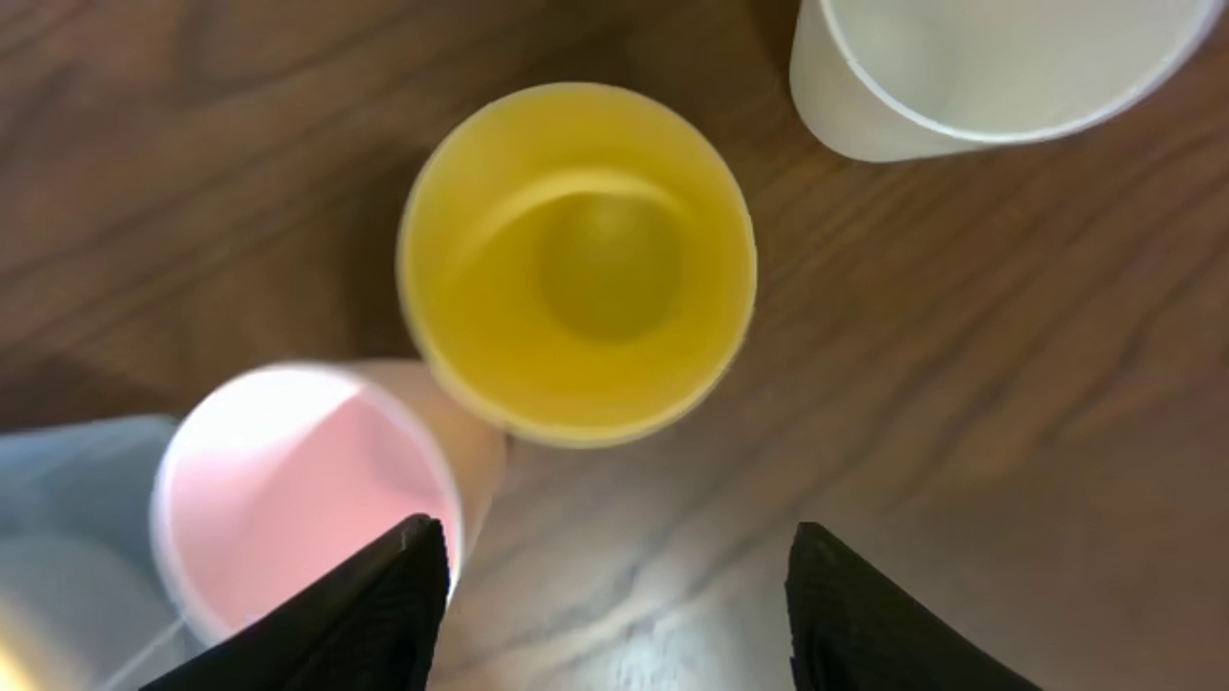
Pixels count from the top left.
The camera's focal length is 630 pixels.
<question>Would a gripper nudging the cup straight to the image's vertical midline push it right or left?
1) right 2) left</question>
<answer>2) left</answer>
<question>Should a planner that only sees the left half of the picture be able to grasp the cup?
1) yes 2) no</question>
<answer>2) no</answer>
